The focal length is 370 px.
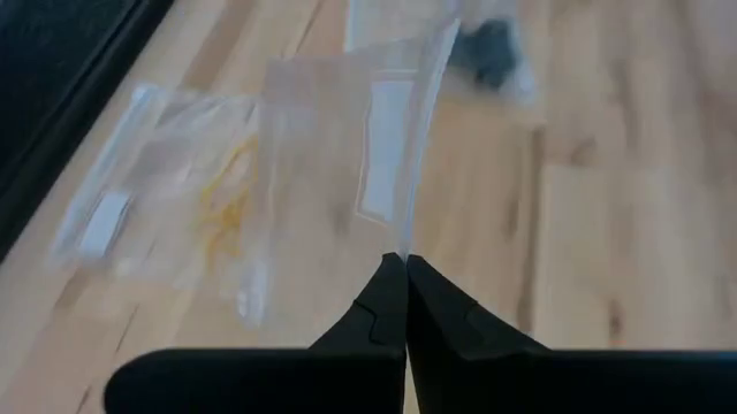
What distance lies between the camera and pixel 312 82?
317 mm

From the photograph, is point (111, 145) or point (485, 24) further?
point (485, 24)

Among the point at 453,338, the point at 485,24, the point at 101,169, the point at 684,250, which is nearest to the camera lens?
the point at 453,338

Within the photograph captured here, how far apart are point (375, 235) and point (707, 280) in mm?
220

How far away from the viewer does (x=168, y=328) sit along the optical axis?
0.235 metres

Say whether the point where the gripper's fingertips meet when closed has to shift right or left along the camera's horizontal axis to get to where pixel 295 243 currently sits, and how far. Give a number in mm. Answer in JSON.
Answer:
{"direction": "left", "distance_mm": 63}

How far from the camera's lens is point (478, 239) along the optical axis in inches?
10.11

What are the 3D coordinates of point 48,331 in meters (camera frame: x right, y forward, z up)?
(-0.205, 0.234, -0.077)

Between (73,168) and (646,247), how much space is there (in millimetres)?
423

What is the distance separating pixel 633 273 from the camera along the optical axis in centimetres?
24.5

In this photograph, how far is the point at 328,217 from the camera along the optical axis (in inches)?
10.42

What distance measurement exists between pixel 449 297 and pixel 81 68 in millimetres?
372

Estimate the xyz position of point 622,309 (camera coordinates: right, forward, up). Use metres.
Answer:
(0.160, 0.236, -0.063)

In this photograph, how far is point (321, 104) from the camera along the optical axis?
30.6 centimetres

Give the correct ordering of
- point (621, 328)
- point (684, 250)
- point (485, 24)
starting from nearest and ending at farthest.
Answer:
point (621, 328) → point (684, 250) → point (485, 24)

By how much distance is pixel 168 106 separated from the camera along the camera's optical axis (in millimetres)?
308

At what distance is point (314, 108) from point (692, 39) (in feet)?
1.124

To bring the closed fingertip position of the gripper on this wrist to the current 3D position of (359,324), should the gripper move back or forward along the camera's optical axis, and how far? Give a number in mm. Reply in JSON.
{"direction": "back", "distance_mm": 44}

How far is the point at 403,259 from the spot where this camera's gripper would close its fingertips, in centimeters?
0.9

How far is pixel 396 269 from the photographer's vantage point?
9.3 cm

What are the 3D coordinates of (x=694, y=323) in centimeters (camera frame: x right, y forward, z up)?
(20.3, 23.2, -7.1)

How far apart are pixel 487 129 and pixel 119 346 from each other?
0.976ft

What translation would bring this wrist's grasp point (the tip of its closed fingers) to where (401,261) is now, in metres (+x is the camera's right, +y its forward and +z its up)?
(-0.002, -0.010, 0.005)

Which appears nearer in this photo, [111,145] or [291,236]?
[291,236]

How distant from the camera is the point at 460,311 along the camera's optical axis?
0.233 ft

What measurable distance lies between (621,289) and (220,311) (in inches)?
10.24
